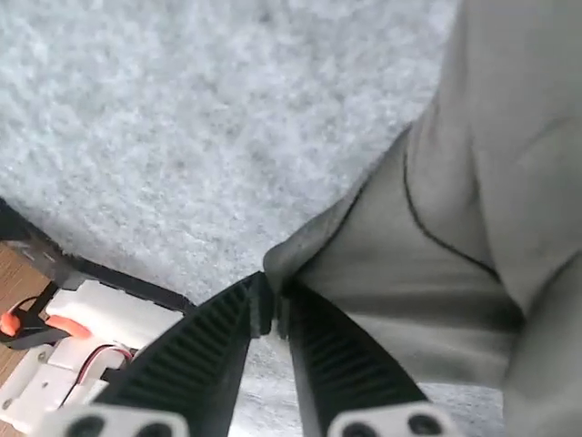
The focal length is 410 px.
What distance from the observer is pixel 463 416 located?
0.197 meters

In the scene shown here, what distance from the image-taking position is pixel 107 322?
0.213 m

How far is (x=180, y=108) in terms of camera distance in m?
0.104

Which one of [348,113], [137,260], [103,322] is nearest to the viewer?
[348,113]

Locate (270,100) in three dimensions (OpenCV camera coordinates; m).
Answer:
(-0.007, -0.027, 0.093)

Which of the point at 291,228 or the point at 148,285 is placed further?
the point at 148,285

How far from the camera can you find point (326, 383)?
0.086 m

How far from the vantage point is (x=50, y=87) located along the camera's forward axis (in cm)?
11.2

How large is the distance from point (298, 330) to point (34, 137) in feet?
0.340

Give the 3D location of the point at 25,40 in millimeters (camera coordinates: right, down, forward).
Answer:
(-68, -44, 101)

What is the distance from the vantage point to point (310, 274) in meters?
0.129

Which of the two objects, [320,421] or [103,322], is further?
[103,322]

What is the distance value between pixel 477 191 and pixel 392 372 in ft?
0.139

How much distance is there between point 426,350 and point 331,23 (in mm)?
110

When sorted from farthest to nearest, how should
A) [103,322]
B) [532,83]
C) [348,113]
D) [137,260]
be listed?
1. [103,322]
2. [137,260]
3. [348,113]
4. [532,83]

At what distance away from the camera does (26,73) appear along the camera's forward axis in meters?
0.110

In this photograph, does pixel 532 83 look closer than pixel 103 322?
Yes

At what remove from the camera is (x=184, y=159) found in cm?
11.8

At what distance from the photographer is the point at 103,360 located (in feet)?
0.771

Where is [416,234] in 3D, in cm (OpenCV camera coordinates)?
(2.9, 0.4, 10.1)

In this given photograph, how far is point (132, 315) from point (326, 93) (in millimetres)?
169
